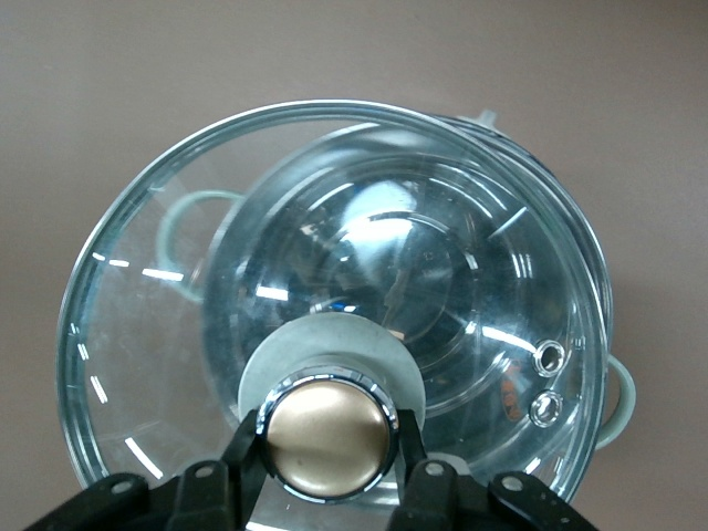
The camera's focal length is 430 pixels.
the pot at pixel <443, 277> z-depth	21 centimeters
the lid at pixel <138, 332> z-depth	21 centimeters
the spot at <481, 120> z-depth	35 centimeters
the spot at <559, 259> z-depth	19 centimeters
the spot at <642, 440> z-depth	40 centimeters
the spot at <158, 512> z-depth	11 centimeters
